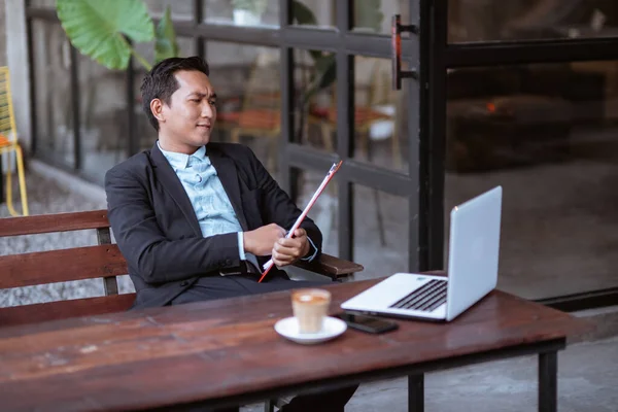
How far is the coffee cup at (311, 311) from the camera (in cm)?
294.2
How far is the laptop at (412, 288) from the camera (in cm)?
322.3
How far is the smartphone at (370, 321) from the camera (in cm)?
310.6
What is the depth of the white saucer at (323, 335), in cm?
300.3
